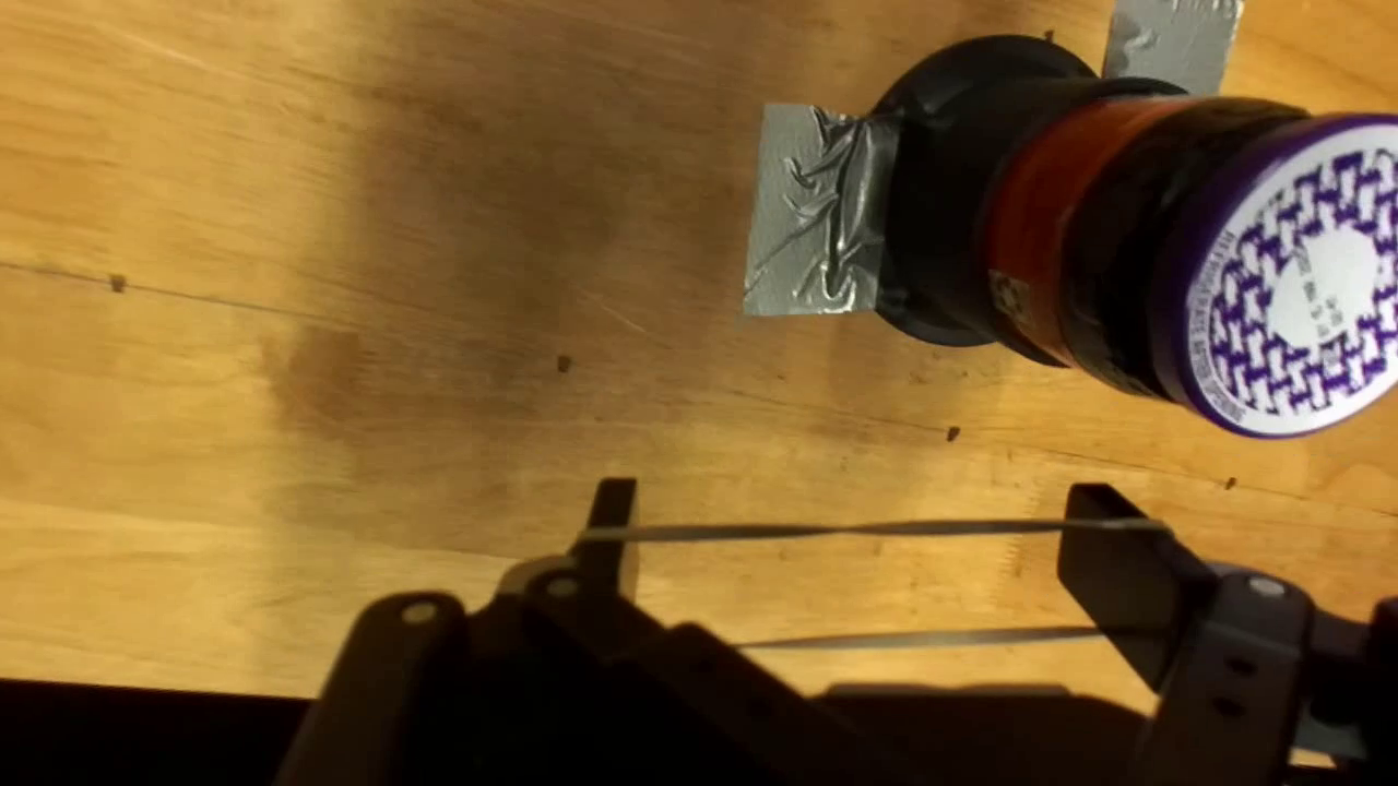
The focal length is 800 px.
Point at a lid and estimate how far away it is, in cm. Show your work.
Pixel: (1274, 298)
Edge pixels: (1273, 132), (1273, 436)
Apparent size = 436 - 132 = 304 px
True size: about 6.1 cm
Distance = focal length * true size / apparent size = 800 * 6.1 / 304 = 16.1 cm
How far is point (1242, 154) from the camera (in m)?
0.15
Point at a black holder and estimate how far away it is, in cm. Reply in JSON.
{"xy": [997, 85], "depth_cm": 24.5}
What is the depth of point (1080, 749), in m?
0.09
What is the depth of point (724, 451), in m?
0.29
